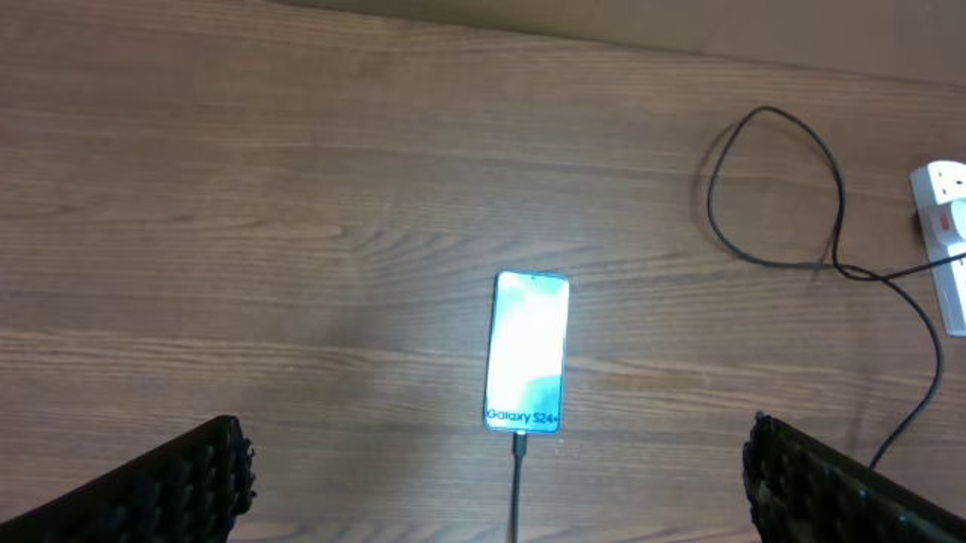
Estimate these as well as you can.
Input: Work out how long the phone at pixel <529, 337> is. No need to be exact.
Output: About 0.16 m
